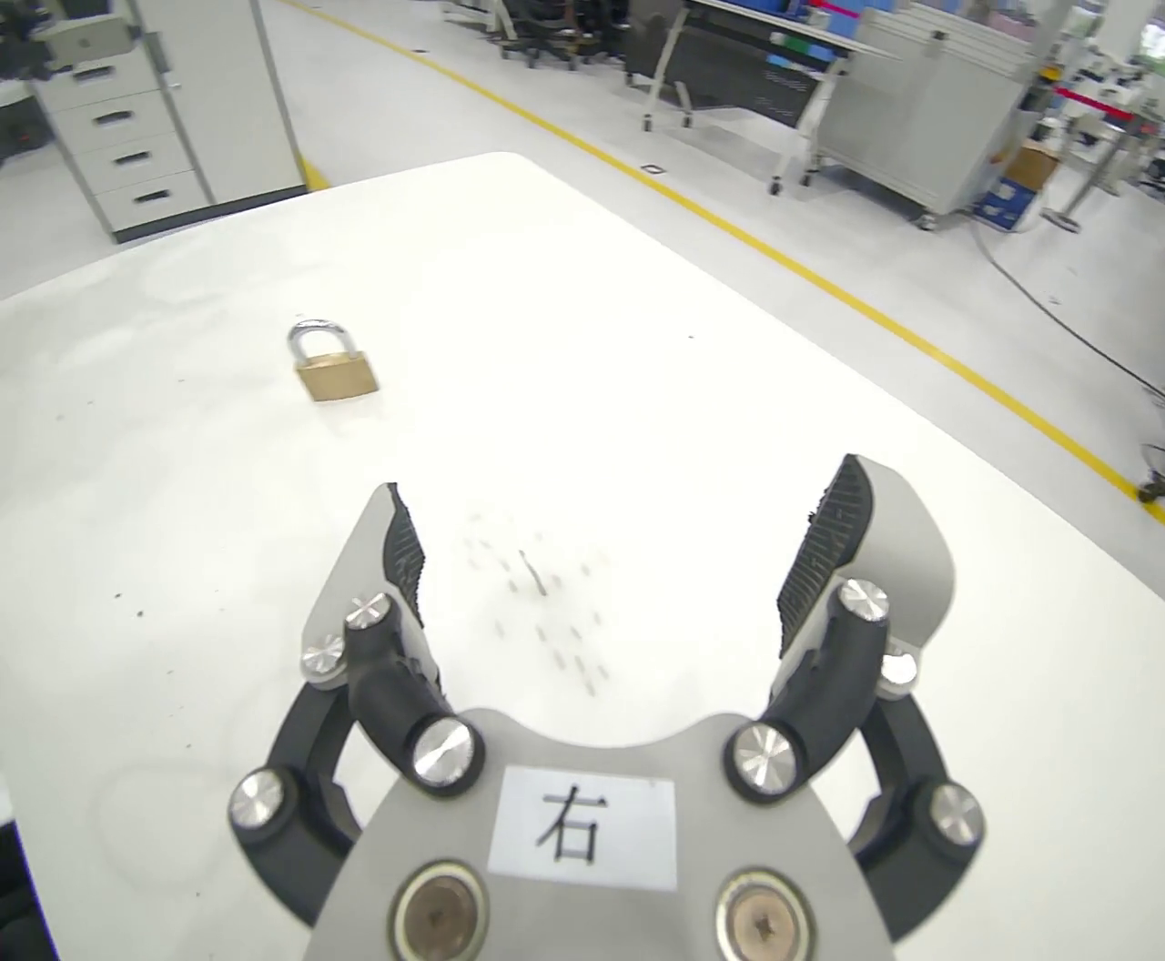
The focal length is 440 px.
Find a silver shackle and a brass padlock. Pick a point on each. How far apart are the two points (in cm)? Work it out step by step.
Silver shackle: at (333, 328), depth: about 29.6 cm
Brass padlock: at (329, 375), depth: about 29.5 cm
Difference in the image plane: about 3.2 cm
Depth difference = 29.6 - 29.5 = 0.1 cm
Distance = sqrt(difference in the image plane^2 + depth difference^2) = sqrt(3.2^2 + 0.1^2) = 3.2 cm
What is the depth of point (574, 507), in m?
0.268
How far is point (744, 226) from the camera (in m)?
2.084
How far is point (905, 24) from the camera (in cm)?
197.6
